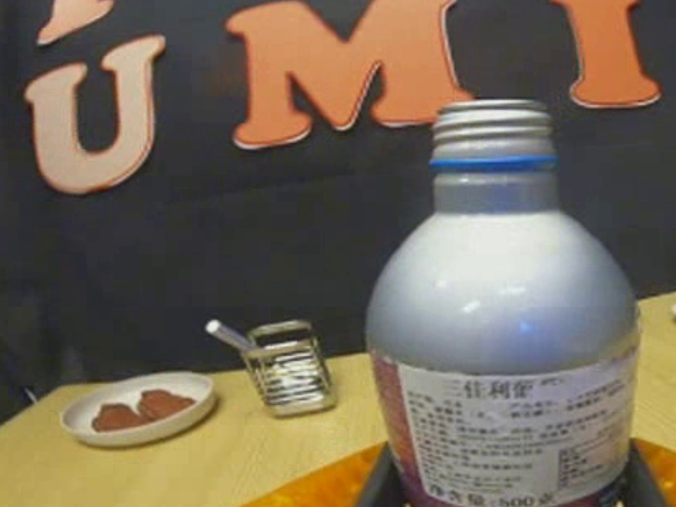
Q: Is the point at (658, 432) more remote from the camera than the point at (173, 161)? (Y/N)
A: N
Q: Is the point at (115, 133) more remote from the camera than the point at (509, 283)? (Y/N)
A: Y
Q: Is the point at (143, 296) more remote from the camera than the point at (442, 502)? (Y/N)
A: Y
Q: i need the depth for the point at (59, 104)
A: 0.724 meters
Q: Could you tell me how far apart the point at (442, 502) and the point at (143, 296) really are?
A: 0.717 meters
Q: Now find how far the point at (59, 104) is from the point at (115, 133).
A: 0.127 meters
